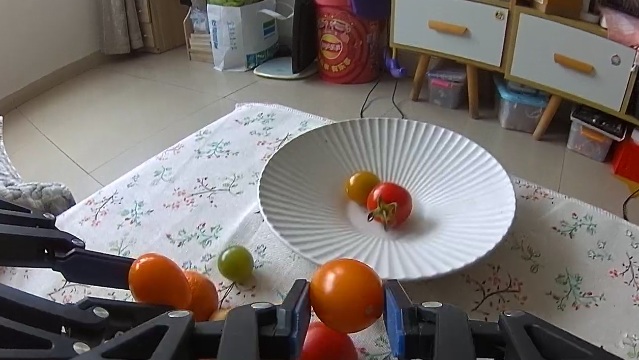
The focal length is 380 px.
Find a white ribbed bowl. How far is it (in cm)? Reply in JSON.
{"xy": [460, 189], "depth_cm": 31.8}
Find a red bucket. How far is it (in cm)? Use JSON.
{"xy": [350, 51], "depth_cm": 129.3}
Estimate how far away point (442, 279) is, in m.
0.267
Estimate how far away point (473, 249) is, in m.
0.244
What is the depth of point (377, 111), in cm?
119.6
